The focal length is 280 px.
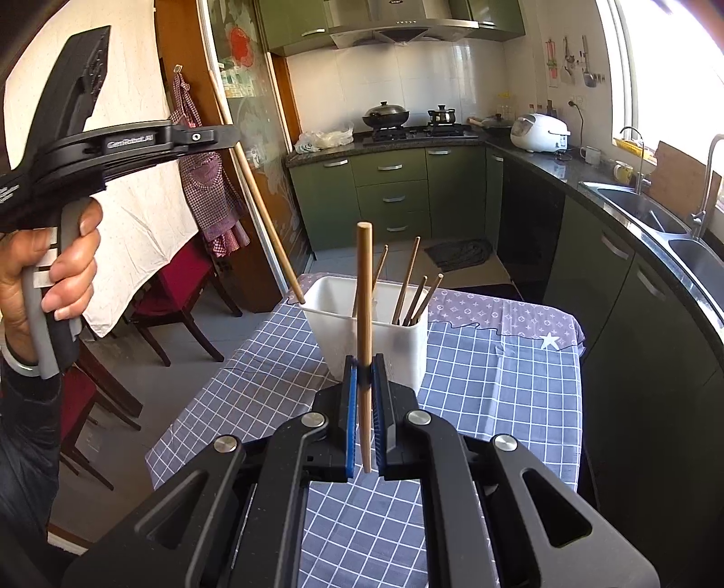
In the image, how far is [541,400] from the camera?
32.0 centimetres

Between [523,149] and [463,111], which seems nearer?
[523,149]

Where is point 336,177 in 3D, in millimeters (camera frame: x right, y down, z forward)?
(-151, -776, 1670)

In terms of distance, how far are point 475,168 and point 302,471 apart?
1.900m

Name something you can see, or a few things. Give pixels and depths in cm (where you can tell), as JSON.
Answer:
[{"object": "white holder", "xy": [399, 350], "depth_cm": 29.7}, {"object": "slanted chopstick", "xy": [258, 195]}]

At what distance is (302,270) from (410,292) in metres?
1.646

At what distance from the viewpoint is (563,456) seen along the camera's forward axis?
246 millimetres

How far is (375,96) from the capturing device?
1.721 metres

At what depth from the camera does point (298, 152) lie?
1740mm

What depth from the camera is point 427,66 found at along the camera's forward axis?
152.6 centimetres

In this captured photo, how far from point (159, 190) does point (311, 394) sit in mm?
1124

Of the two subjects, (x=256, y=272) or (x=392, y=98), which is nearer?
(x=256, y=272)

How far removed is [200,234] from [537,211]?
1.727 meters

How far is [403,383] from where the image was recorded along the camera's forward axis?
1.123 ft

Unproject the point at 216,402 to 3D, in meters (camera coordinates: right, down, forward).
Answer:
(-0.249, 0.181, 0.415)

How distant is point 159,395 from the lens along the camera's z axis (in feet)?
4.325

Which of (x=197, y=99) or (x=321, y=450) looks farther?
(x=197, y=99)

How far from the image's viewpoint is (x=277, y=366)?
0.461 meters
